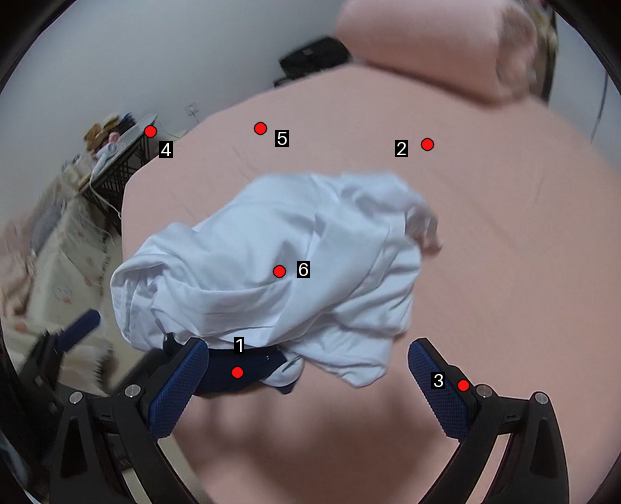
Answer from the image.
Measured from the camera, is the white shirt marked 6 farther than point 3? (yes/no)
yes
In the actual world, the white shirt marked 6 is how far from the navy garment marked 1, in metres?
0.079 metres
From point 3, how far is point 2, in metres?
0.363 metres
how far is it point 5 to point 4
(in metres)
1.371 metres
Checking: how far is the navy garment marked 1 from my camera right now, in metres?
0.150 metres
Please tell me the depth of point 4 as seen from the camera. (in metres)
1.129 metres
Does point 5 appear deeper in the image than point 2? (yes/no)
yes
